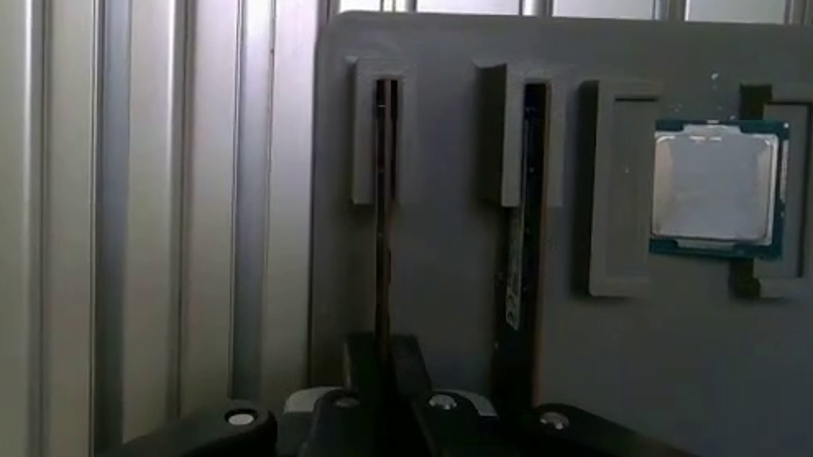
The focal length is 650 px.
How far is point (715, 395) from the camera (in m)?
0.185
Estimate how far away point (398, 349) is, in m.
0.147
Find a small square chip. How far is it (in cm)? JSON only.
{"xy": [718, 207], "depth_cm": 17.2}
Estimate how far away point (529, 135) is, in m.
0.163
